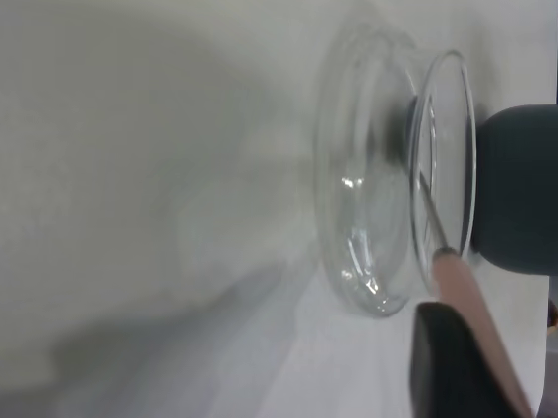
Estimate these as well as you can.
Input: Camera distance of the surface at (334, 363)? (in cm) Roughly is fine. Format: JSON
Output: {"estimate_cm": 19}
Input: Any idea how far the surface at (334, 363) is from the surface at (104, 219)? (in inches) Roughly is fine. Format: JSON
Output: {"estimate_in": 4}
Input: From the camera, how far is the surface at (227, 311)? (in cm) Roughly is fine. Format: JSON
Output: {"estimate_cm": 14}
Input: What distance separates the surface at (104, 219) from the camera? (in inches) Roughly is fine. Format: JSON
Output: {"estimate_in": 4}
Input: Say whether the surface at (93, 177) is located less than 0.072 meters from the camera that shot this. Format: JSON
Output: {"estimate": false}
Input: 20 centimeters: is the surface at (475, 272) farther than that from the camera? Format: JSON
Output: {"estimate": true}
